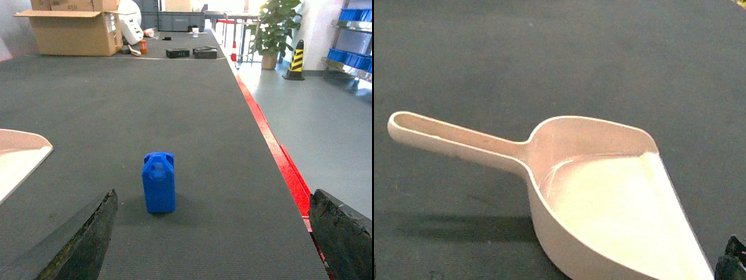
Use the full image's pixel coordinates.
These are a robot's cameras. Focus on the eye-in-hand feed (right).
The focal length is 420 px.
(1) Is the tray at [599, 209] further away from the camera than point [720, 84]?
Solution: no
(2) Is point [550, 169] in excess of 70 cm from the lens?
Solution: no
